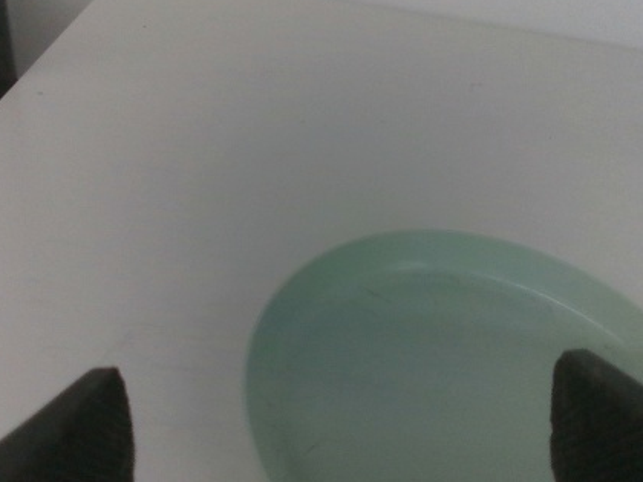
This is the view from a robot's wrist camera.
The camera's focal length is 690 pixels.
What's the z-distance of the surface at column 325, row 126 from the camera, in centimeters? 42.9 cm
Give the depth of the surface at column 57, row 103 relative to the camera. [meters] 0.409 m
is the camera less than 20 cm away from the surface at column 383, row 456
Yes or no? no
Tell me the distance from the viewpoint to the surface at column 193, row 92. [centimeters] 44.1 cm
